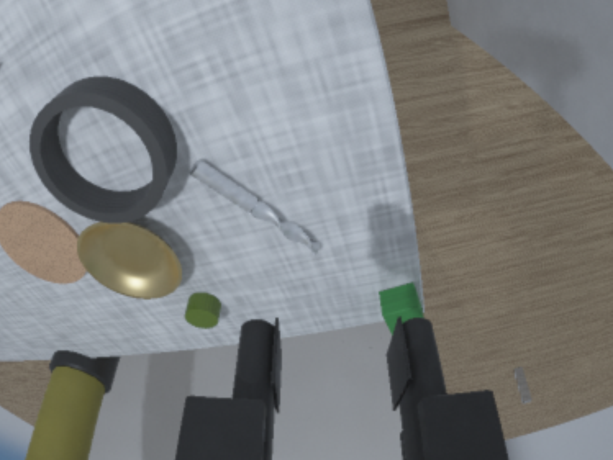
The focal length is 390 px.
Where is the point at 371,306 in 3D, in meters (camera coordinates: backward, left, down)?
(-0.333, -0.056, 0.067)

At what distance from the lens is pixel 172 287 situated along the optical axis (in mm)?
289

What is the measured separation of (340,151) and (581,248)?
5.917 feet

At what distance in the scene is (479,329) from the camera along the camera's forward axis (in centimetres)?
193.2

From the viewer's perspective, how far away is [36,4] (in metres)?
0.156

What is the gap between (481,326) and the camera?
1910 millimetres

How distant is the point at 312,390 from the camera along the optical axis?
69.4cm

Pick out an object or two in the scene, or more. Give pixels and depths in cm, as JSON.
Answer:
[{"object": "cap", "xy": [204, 310], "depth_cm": 30.7}, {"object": "block", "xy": [400, 305], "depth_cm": 29.8}, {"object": "coaster", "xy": [40, 241], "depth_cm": 27.4}, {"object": "bowl", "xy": [130, 259], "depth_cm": 28.7}]

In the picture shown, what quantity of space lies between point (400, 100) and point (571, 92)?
671 mm

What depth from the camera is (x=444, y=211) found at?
138.2 centimetres

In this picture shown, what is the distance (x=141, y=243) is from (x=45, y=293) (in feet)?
0.524

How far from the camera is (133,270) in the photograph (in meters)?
0.296

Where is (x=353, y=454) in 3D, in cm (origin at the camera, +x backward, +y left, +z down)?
(-58.1, -8.1, 37.6)

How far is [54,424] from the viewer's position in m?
0.339

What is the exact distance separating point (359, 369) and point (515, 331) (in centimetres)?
170.2

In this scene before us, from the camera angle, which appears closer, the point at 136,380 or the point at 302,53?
the point at 302,53
